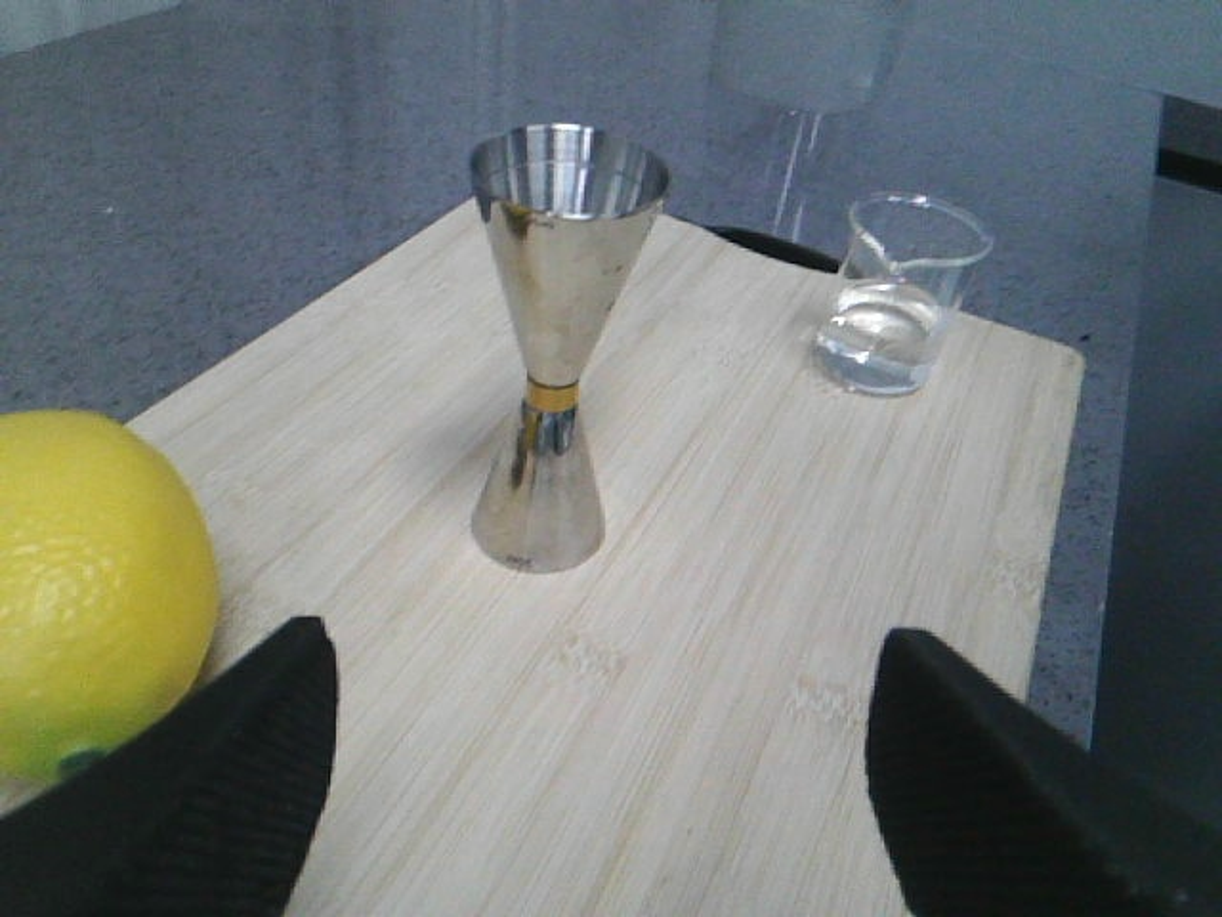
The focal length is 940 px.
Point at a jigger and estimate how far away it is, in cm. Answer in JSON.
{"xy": [569, 195], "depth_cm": 23.1}
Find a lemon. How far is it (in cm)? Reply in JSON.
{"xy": [107, 568], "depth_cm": 19.2}
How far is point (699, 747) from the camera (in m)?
0.235
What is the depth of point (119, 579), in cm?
19.3
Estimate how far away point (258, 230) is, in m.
0.421
